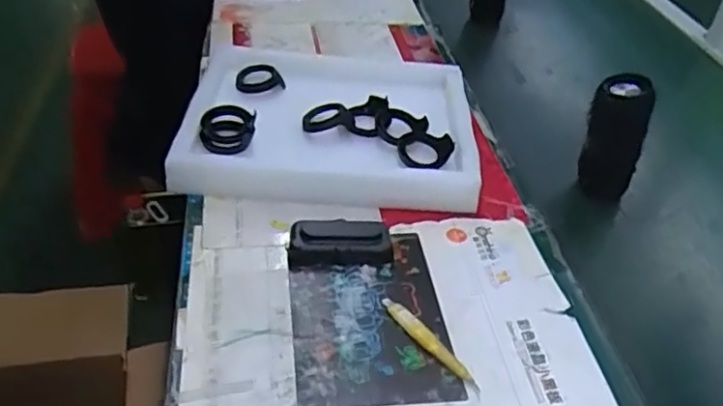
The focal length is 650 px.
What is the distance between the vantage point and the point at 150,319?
1607mm

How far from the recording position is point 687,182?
1.175 meters

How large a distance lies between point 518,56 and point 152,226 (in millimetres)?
893

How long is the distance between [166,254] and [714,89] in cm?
120.0

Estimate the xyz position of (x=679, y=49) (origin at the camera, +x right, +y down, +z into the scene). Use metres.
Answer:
(0.627, -0.302, 1.276)

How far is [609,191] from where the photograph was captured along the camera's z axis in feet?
2.691

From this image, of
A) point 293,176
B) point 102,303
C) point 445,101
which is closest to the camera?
point 293,176

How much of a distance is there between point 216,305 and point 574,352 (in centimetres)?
34.1

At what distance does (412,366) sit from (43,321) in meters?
0.800

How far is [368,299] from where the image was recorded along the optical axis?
0.638m

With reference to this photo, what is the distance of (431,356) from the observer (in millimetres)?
583

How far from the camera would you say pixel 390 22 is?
117.1cm

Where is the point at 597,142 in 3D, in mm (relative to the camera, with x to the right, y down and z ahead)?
(290, -74, 796)

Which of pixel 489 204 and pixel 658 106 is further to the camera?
pixel 658 106

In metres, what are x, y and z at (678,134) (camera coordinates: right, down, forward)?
(0.607, -0.131, 1.242)

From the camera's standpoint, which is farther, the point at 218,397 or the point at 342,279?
the point at 342,279

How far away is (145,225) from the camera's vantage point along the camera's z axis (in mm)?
1500

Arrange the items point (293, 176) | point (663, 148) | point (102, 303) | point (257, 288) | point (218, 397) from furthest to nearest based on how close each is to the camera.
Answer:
1. point (663, 148)
2. point (102, 303)
3. point (293, 176)
4. point (257, 288)
5. point (218, 397)

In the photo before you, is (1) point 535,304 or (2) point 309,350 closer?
(2) point 309,350

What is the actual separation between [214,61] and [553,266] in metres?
0.570

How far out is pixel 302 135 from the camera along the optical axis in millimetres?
826

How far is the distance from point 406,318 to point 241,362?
0.158 metres

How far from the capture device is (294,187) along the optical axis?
73.0 centimetres
